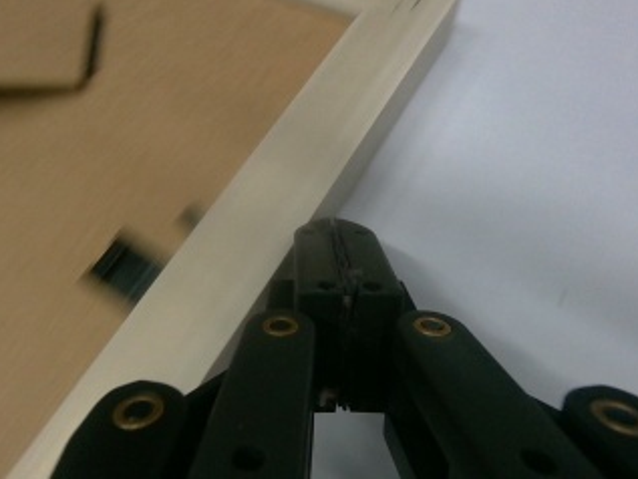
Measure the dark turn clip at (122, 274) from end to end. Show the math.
Real span ≈ 1.2 cm
Opposite edges: (111, 289), (142, 247)
Span in the image = √((142 - 111)² + (289 - 247)²) = 52 px
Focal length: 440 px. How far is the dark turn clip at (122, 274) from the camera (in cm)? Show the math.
Depth = focal length · real span / span in the image = 440 · 1.2 / 52 = 10.2 cm
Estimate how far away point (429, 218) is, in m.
0.119
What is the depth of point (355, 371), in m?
0.077
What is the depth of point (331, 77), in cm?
12.0
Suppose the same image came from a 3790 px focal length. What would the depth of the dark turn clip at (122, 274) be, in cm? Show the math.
Depth = focal length · real span / span in the image = 3790 · 1.2 / 52 = 87.5 cm
